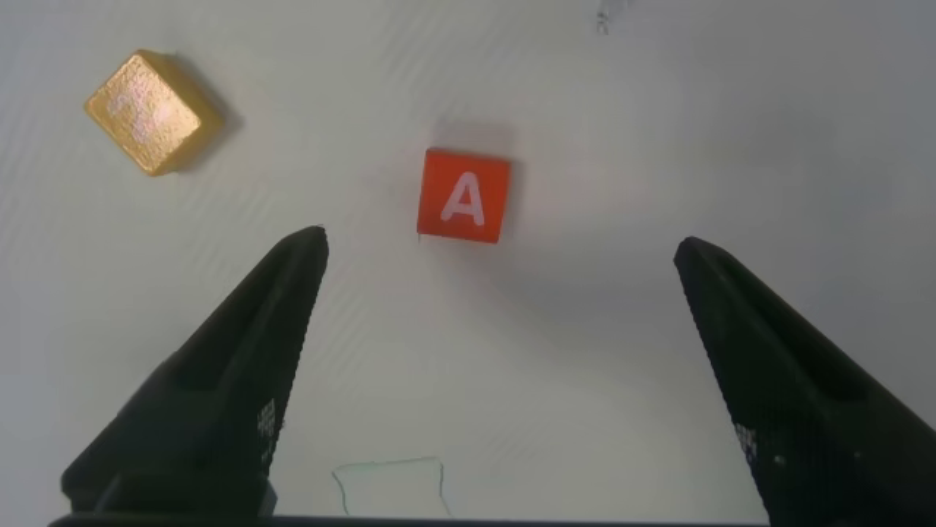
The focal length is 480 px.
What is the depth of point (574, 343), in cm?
20.2
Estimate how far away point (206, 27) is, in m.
0.16
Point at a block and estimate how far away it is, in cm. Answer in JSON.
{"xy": [467, 196], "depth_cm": 16.7}
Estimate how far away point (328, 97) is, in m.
0.17
